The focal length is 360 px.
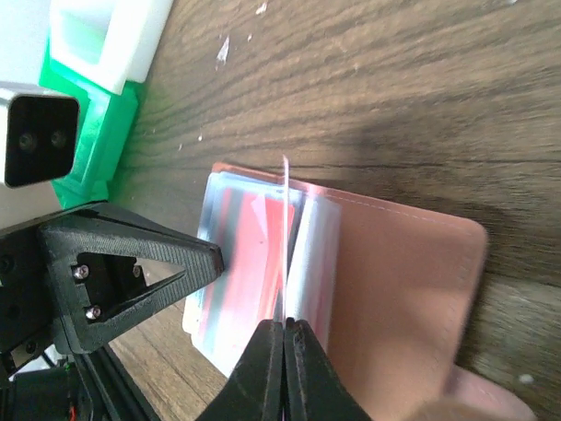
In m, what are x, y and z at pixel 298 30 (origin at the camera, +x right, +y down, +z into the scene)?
(0.009, -0.088, 0.176)

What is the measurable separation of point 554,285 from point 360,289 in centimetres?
5.6

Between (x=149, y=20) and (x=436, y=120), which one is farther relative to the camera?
(x=149, y=20)

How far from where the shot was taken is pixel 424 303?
109 millimetres

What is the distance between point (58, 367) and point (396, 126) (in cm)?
47.5

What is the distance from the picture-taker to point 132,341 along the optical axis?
0.313 meters

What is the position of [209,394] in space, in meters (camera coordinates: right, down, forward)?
(-0.041, 0.105, 0.204)

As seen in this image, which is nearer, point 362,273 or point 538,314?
point 538,314

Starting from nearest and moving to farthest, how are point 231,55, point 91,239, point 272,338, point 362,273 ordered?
point 272,338 → point 362,273 → point 91,239 → point 231,55

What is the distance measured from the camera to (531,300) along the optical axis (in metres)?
0.090

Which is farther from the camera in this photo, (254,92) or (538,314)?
(254,92)

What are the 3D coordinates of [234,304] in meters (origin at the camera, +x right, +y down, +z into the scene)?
(-0.022, 0.045, 0.171)

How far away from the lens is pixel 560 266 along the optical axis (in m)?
0.086

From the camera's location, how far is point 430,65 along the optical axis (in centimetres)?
11.8

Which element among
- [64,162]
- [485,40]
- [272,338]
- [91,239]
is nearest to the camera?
[272,338]

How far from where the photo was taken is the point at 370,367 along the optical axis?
119mm

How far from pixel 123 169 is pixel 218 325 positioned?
0.887 feet

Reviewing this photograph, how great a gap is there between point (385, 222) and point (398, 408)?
5.9 centimetres

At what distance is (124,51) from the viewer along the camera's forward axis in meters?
0.311

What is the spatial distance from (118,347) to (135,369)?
5.3 centimetres

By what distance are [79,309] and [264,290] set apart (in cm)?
8.9

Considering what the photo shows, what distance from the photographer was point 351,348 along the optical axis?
0.126m

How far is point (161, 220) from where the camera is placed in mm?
289
